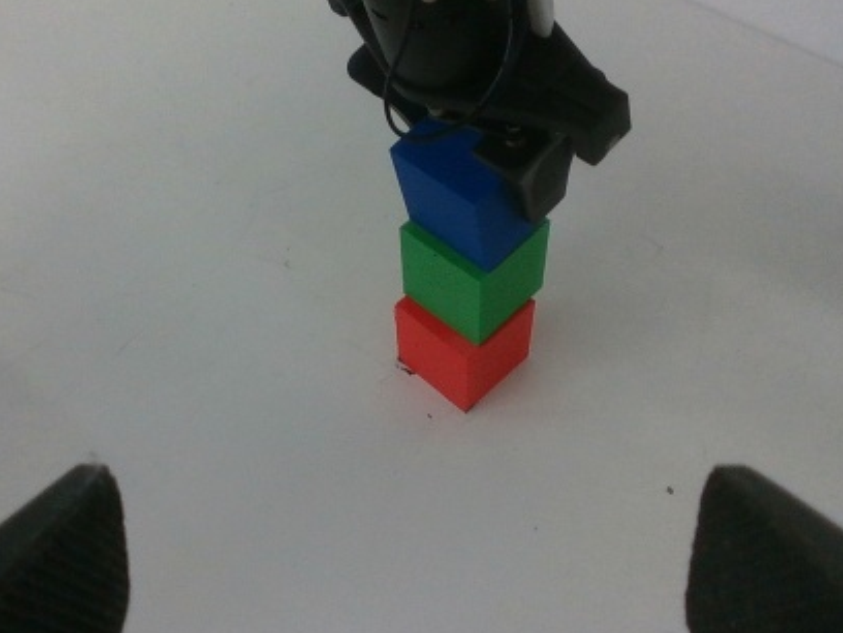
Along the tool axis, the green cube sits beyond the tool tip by 291 millimeters.
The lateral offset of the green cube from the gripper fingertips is 44 millimeters right.
